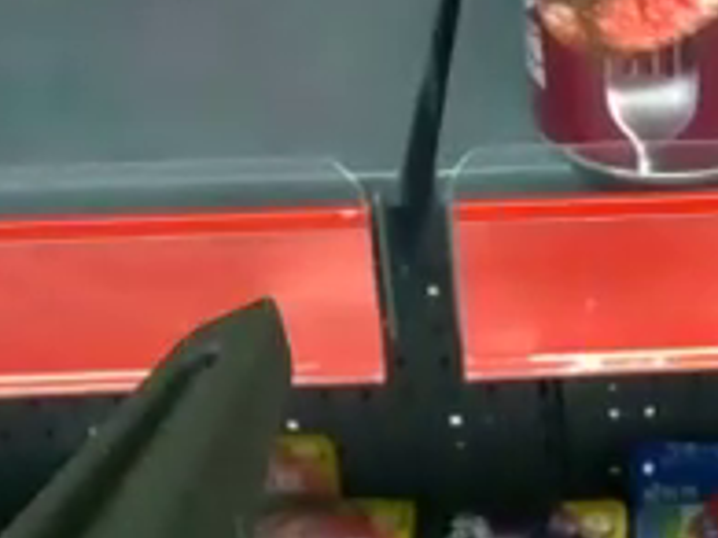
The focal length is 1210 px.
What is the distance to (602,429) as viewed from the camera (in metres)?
0.70

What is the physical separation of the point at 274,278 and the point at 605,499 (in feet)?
1.56

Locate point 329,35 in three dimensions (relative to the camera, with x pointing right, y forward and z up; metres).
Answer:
(-0.005, 0.350, 0.063)

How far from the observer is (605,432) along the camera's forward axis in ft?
2.29

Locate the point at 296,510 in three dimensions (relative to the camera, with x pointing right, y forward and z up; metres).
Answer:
(-0.034, 0.726, -0.141)

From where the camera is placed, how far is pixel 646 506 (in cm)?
65.9

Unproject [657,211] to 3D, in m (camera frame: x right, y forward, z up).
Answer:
(0.065, 0.262, 0.013)

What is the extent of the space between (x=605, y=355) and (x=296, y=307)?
70 mm

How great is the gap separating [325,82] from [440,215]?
0.207 feet

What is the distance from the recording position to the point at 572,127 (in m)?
0.27

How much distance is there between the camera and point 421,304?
11.28 inches

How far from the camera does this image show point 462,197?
0.894ft

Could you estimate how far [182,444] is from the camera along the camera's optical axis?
109 millimetres

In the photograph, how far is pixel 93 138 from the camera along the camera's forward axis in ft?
1.04

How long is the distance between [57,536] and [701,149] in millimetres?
191

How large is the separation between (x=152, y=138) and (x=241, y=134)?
0.02m

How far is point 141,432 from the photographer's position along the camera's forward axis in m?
0.11
